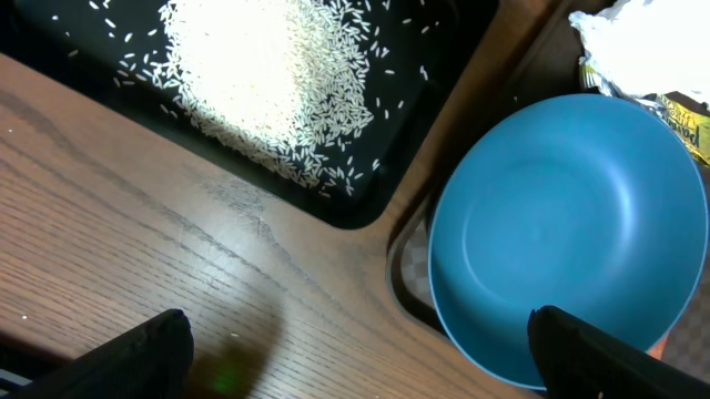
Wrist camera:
Horizontally in the image, the black tray @ column 36, row 42 is, relative to the dark-blue bowl @ column 570, row 226, to the left.
Vertical direction of the black tray @ column 36, row 42 from the dark-blue bowl @ column 570, row 226 in the frame: up
